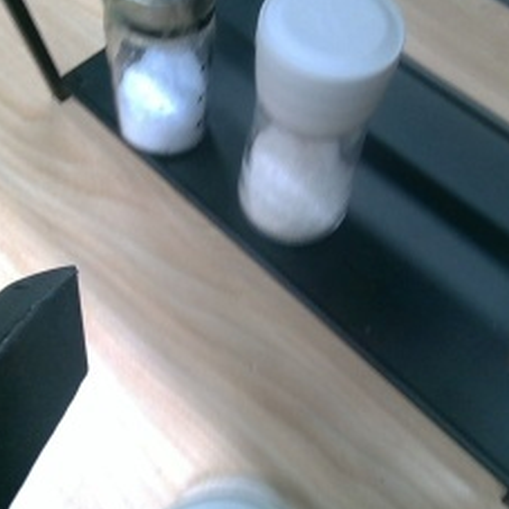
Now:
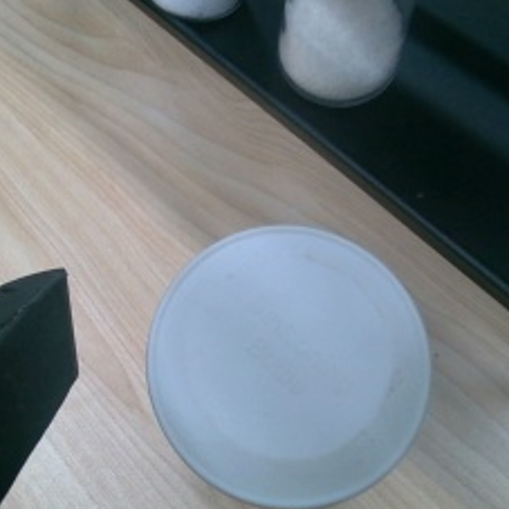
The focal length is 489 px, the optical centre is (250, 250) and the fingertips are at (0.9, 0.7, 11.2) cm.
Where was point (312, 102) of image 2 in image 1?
[272, 241]
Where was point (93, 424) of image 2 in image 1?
out of view
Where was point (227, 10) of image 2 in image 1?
[192, 145]
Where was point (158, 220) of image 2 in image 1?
[130, 352]
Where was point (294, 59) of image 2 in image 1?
[253, 205]
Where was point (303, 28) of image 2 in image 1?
[260, 182]
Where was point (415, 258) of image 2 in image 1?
[364, 386]
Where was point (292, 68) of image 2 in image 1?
[252, 212]
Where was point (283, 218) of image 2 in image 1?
[245, 348]
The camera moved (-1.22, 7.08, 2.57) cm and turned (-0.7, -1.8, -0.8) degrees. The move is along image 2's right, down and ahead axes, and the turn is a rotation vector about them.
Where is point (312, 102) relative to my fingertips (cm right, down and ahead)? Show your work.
Same point in image 1: (272, 241)
Lens distortion: small
Corrected for the turn = (272, 241) rotated by (0.7, 1.8, 0.8) degrees = (288, 235)
Disparity in y = 235 − 102 = 133 px
Pixels from centre = 235 − 250 = -15 px
Depth = (focal length × move down − pixels from centre × move ahead) ÷ disparity = (489 × 7.08 − (-15) × 2.57) ÷ 133 = (3462.12 − (-38.55)) ÷ 133 = 3500.67 ÷ 133 = 26.3 cm
Right of the camera = (x − centre x) × depth ÷ focal length = (312 − 250) × 26.3 ÷ 489 = 3.3 cm
Down from the camera = (y − centre y) × depth ÷ focal length = (102 − 250) × 26.3 ÷ 489 = -8.0 cm
From the fingertips = (right, down, depth) − fingertips = (3.3, -8.0, 26.3) − (0.9, 0.7, 11.2) = (2.4, -8.7, 15.1) cm
Would closing now pinch that exact spot? no
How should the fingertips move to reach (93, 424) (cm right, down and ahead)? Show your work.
Same point in image 1: out of view, so can't triangulate
Estimated depth ≈ 22.0 cm
Right of the camera = (x − centre x) × depth ÷ focal length = (93 − 250) × 22.0 ÷ 489 = -7.1 cm
Down from the camera = (y − centre y) × depth ÷ focal length = (424 − 250) × 22.0 ÷ 489 = 7.8 cm
From the fingertips = (right, down, depth) − fingertips = (-7.1, 7.8, 22.0) − (0.9, 0.7, 11.2) = (-8.0, 7.1, 10.8) cm
Would closing now pinch that exact spot? no
